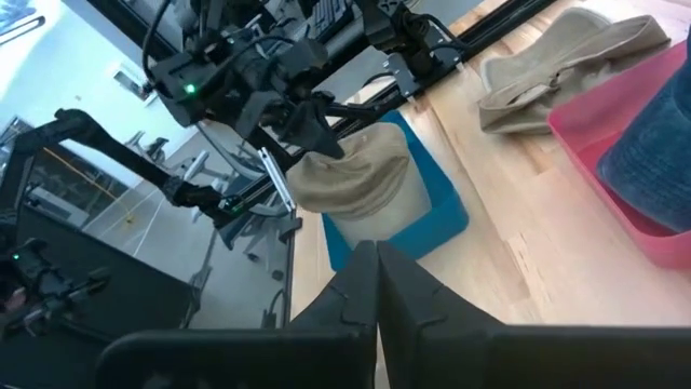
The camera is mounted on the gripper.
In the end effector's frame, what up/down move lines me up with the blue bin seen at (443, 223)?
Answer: down by 12.4 centimeters
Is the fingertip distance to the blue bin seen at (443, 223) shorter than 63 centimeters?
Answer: yes
